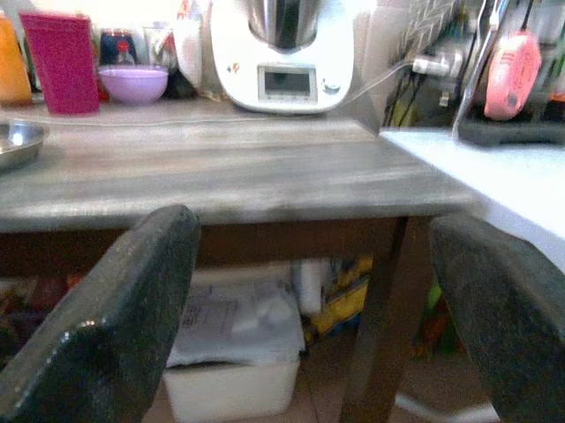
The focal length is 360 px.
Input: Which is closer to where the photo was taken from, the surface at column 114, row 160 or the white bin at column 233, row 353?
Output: The surface at column 114, row 160.
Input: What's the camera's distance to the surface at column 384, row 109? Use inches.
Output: 41.4 inches.
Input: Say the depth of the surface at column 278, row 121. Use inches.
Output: 27.8 inches.
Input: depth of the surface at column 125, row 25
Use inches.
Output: 34.3 inches.
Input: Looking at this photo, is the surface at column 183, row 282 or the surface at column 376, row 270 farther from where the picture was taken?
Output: The surface at column 376, row 270.
